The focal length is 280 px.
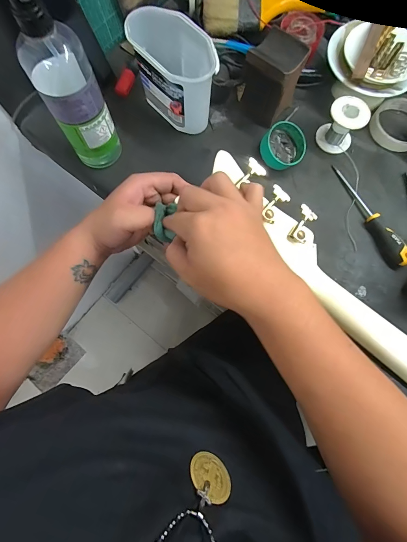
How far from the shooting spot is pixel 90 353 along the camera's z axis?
107.3 centimetres

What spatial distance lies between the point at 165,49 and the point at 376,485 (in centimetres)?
55.4

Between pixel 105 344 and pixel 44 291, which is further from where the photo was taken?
pixel 105 344

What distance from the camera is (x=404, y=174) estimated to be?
430 mm

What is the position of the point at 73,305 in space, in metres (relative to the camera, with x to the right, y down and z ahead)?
(-0.167, 0.044, 0.366)

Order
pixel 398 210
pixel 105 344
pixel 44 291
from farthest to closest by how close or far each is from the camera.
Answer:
1. pixel 105 344
2. pixel 398 210
3. pixel 44 291

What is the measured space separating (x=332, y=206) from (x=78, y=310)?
96.9 cm

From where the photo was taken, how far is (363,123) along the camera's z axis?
0.393 metres

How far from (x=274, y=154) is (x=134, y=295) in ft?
2.772

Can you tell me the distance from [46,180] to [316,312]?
0.541 m

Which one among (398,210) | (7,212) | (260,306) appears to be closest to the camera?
(260,306)

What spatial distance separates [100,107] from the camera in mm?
343

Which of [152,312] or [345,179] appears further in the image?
[152,312]

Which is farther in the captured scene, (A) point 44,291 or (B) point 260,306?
(A) point 44,291

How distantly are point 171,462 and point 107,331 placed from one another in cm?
91.1

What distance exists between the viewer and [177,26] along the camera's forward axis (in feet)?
1.260

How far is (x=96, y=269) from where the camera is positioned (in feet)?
1.232

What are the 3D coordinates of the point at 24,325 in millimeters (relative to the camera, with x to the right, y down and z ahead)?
(-199, 61, 317)

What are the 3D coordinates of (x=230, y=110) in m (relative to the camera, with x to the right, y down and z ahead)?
(0.042, -0.254, 0.448)

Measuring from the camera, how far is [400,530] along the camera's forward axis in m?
0.204

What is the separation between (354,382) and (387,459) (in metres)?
0.057

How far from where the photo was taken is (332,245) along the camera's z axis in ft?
1.302

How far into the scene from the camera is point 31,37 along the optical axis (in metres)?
0.262
